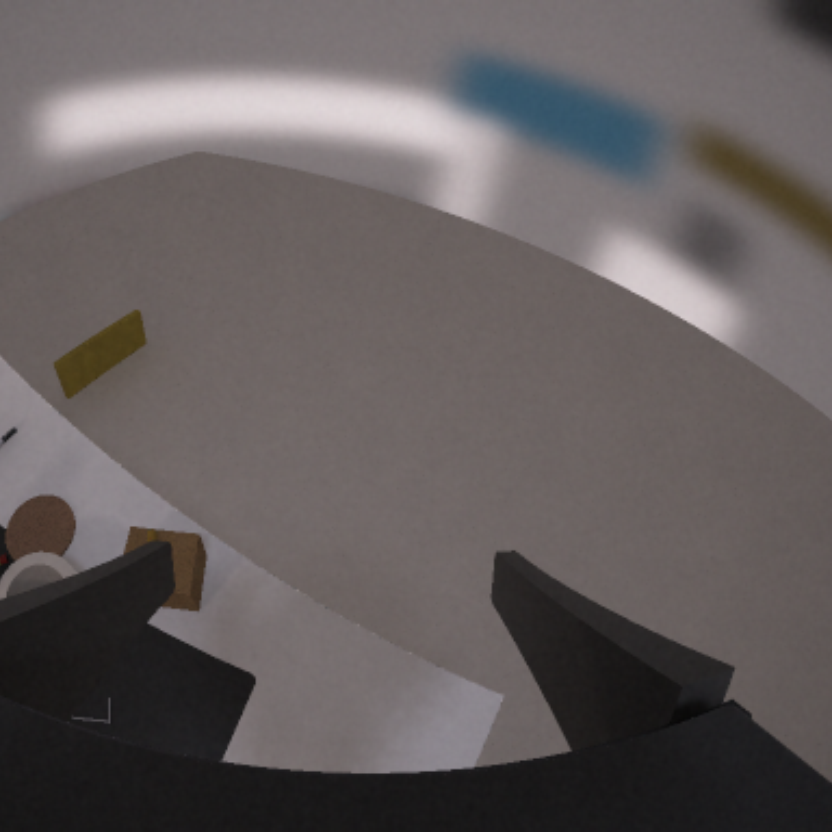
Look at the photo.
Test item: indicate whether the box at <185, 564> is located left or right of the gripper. Left.
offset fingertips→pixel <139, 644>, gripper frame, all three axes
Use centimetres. 21.3 cm left, 18.0 cm down, 22.7 cm forward.
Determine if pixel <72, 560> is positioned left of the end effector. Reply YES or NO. YES.
